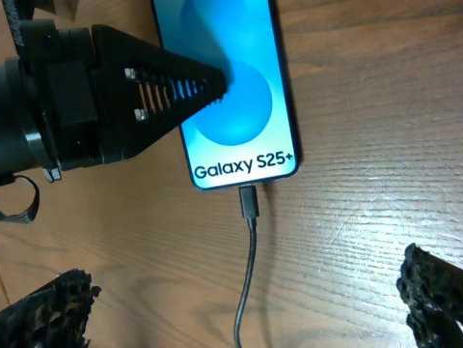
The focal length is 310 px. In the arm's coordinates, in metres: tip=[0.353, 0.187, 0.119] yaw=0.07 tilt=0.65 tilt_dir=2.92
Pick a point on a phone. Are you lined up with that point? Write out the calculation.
Phone: at (221, 32)
Where the gripper would land, going straight down: (354, 186)
Offset right in the image ≈ -0.088 m
Offset up in the image ≈ 0.095 m
Image right, in the arm's axes = (cos(yaw), sin(yaw)) = (cos(0.07), sin(0.07)) = (0.998, 0.070)
Image up, in the arm's axes = (-sin(yaw), cos(yaw)) = (-0.070, 0.998)
Move = offset right × image right + offset up × image up = -0.088 × (0.998, 0.070) + 0.095 × (-0.070, 0.998) = (-0.094, 0.089) m
Target = tip + move = (0.353, 0.187) + (-0.094, 0.089) = (0.259, 0.276) m
Distance to move = √((-0.094)² + 0.089²) = 0.129 m
Lined up (within 0.02 m)? 0.129 ≥ 0.02, so no
